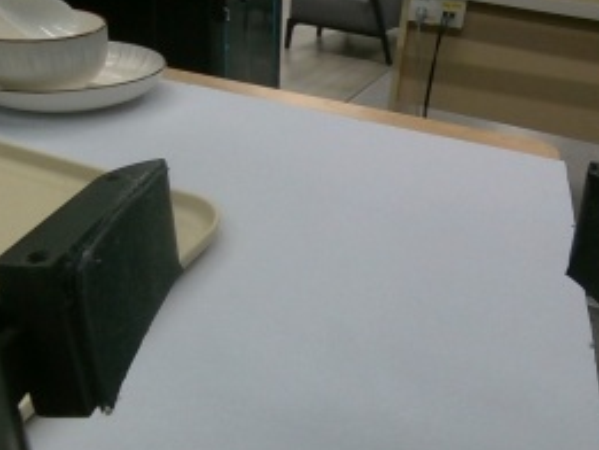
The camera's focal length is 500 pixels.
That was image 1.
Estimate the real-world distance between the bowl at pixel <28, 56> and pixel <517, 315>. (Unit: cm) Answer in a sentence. It comes to 40.7 cm.
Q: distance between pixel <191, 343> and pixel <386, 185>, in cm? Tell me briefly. roughly 19.8 cm
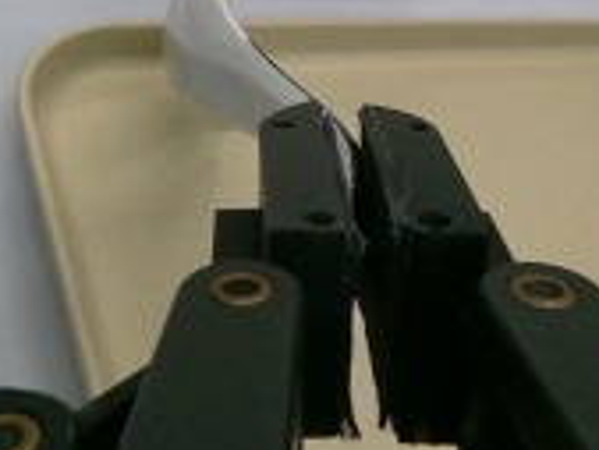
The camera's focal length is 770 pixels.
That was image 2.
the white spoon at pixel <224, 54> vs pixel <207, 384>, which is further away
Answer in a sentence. The more distant is the white spoon at pixel <224, 54>.
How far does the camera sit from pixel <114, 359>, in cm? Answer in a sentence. It's about 16.2 cm away.
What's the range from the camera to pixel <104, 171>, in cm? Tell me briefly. Somewhere near 19.3 cm.
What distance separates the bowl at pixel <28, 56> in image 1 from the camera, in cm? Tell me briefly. Roughly 41.1 cm.
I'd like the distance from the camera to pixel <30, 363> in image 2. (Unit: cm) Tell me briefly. Maybe 15.9 cm.
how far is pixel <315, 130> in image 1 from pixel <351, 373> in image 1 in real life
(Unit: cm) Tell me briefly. 28.9 cm or so.
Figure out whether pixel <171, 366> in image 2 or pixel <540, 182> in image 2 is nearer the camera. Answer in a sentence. Pixel <171, 366> in image 2 is the nearer one.
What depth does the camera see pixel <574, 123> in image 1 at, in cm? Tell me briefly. 139.6 cm or so.
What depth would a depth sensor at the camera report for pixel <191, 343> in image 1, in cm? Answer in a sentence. Its depth is about 23.4 cm.
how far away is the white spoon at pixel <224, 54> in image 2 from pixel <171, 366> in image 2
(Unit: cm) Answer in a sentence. I get 10.9 cm.
